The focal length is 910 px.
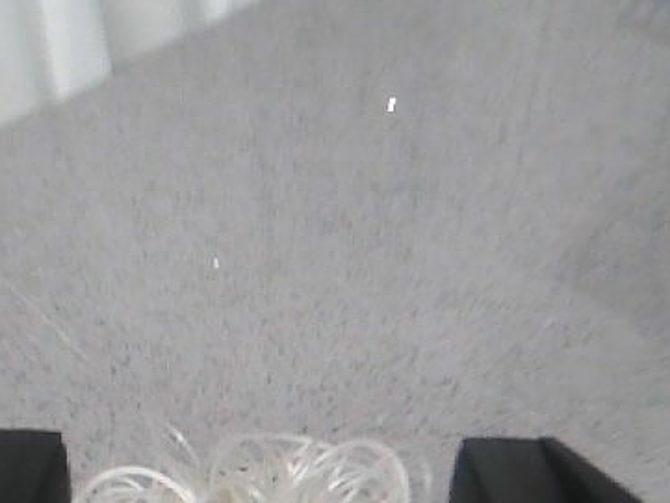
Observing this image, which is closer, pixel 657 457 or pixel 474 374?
pixel 657 457

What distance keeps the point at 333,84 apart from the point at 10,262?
25.1 centimetres

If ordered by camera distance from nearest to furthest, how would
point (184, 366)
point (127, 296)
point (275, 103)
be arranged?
point (184, 366) → point (127, 296) → point (275, 103)

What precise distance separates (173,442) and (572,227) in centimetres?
25.5

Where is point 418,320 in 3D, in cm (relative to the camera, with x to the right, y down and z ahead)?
(4.3, 3.5, 47.0)

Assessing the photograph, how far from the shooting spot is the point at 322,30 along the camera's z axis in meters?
0.676

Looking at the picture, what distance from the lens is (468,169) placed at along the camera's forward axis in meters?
0.560

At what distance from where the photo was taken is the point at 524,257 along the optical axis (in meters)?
0.505

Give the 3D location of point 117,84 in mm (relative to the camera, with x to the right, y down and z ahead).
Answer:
(-150, -115, 624)

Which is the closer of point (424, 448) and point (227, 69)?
point (424, 448)

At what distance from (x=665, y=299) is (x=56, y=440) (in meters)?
0.430

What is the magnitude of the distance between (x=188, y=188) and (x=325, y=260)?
104 mm

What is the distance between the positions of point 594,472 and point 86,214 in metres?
0.462

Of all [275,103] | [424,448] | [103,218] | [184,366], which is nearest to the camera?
[424,448]

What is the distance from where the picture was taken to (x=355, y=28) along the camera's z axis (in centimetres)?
67.6

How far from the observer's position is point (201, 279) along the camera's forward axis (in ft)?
1.607

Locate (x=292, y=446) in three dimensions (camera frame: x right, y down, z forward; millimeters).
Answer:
(-19, 89, 412)

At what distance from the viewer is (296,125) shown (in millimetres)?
592

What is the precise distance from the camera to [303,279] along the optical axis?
0.491m

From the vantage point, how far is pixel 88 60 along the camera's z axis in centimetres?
61.6

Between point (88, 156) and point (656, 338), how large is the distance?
34.6 centimetres

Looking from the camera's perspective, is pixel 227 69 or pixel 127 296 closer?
pixel 127 296

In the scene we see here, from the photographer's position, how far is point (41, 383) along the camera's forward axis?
0.436 metres
